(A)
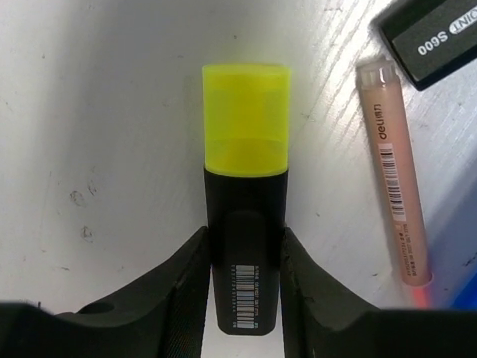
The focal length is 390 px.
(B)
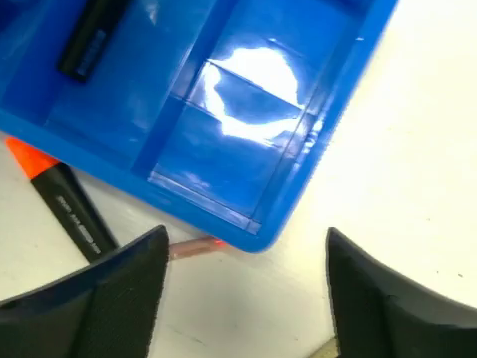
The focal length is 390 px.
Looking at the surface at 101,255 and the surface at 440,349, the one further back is the surface at 101,255.
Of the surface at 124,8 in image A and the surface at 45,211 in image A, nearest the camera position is the surface at 124,8 in image A.
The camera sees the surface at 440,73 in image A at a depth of 0.106 meters.
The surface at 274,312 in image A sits 0.148 meters from the camera.
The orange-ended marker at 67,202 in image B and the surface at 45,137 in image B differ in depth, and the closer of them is the surface at 45,137 in image B.
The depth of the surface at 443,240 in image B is 0.292 meters.
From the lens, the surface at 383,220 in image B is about 0.291 meters away.
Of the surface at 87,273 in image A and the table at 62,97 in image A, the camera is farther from the surface at 87,273 in image A.
